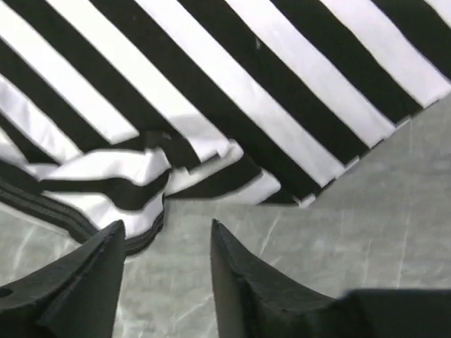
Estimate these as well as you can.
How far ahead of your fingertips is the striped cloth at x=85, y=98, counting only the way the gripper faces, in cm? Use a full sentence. Projected onto the approach axis, the distance from the fingertips to the striped cloth at x=85, y=98 comes to 11.7 centimetres.
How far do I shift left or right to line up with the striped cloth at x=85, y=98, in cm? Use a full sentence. Measured left/right from the fingertips, the striped cloth at x=85, y=98 sits 5.9 centimetres left.
